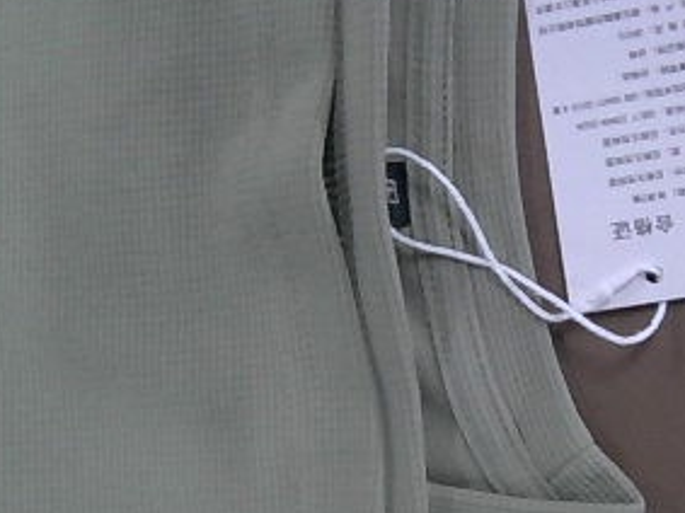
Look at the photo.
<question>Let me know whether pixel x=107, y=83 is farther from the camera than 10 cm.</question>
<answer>Yes.</answer>
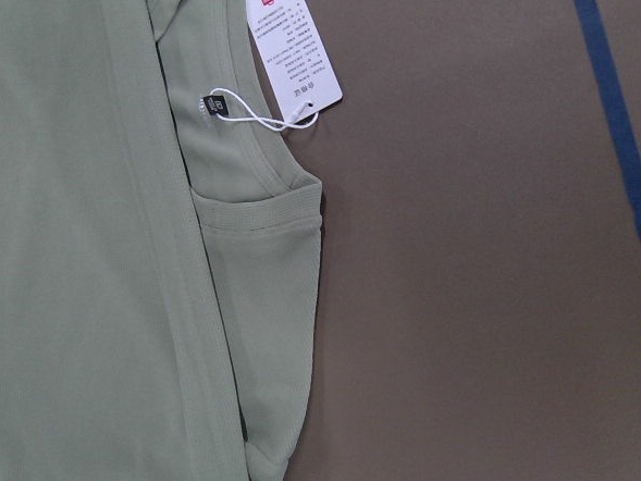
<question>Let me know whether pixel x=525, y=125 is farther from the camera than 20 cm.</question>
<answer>Yes.</answer>
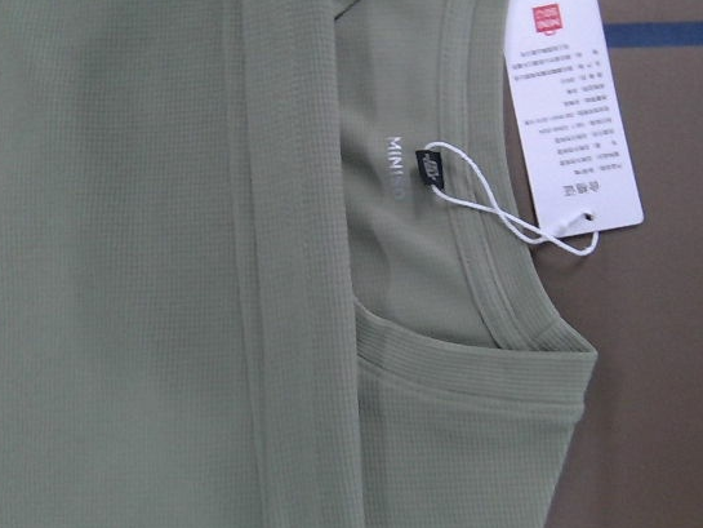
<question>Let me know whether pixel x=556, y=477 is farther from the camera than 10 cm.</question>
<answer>Yes.</answer>
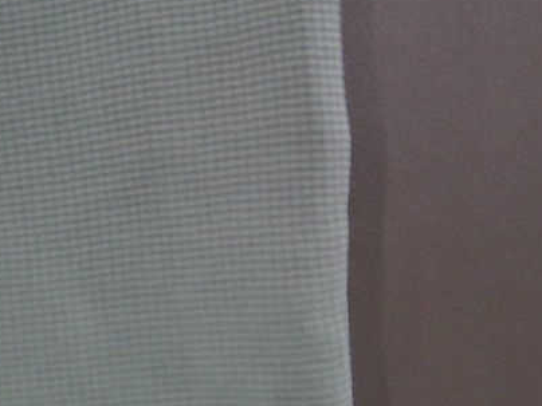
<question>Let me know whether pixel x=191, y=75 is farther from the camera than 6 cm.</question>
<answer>Yes.</answer>
